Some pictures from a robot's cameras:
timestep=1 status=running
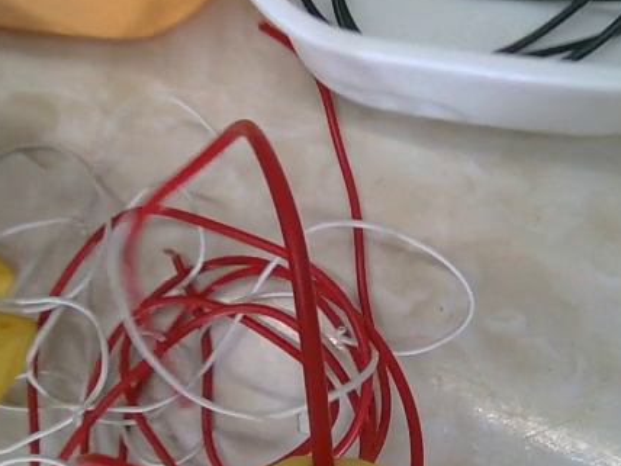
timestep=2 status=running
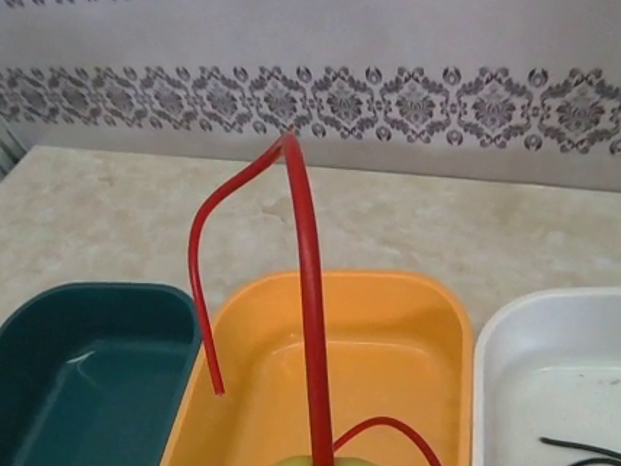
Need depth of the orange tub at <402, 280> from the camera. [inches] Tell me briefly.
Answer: Its depth is about 13.9 inches.
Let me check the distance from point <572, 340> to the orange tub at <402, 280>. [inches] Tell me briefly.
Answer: That's roughly 4.3 inches.
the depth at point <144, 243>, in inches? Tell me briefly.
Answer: Point <144, 243> sits about 20.9 inches away.
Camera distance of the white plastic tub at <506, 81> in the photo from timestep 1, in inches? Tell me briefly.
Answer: Around 5.4 inches.
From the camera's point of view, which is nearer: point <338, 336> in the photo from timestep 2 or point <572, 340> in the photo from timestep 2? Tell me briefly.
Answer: Should be point <572, 340> in the photo from timestep 2.
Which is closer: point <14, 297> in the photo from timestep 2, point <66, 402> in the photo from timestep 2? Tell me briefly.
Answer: That's point <66, 402> in the photo from timestep 2.
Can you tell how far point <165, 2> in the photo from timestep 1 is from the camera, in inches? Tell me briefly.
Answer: Approximately 7.8 inches.
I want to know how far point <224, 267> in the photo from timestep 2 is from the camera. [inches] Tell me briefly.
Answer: That's 19.1 inches.
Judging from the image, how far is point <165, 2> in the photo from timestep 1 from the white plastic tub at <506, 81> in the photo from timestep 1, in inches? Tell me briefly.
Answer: They're about 4.7 inches apart.
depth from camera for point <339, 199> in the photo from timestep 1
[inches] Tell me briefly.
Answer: Maybe 7.9 inches.
